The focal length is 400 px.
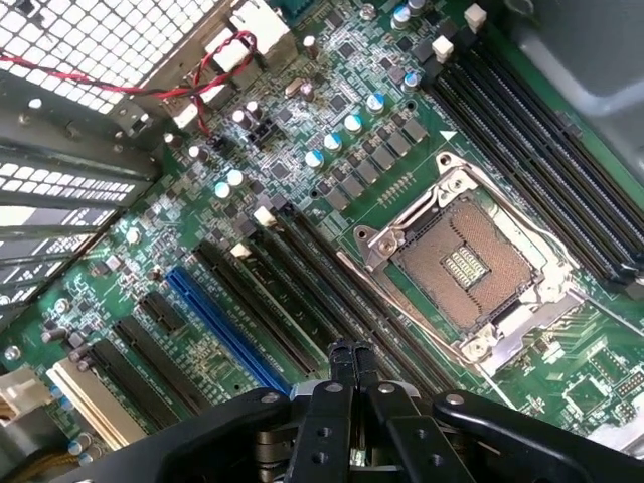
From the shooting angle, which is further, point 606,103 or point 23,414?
point 23,414

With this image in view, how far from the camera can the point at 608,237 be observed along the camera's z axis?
0.634ft

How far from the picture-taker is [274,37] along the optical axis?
17.5cm

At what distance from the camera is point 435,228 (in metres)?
0.20

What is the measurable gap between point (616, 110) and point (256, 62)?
0.549ft

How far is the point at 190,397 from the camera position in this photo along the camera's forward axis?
21.2 cm

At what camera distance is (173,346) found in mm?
217

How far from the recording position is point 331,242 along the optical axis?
20.7 centimetres

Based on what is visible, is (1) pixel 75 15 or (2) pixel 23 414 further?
(2) pixel 23 414

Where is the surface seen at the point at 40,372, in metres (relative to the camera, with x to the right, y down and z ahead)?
(-0.160, 0.072, 0.223)

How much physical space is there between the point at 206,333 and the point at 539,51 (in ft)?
0.73

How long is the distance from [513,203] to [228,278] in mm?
149

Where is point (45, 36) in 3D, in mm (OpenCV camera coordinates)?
(-85, -64, 121)

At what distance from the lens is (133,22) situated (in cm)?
14.3

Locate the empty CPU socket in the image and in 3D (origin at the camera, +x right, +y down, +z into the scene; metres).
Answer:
[474, 268], at (0.078, 0.011, 0.202)

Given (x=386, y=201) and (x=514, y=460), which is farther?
(x=386, y=201)

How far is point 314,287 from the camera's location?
206mm

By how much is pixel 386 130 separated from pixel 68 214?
0.516 ft
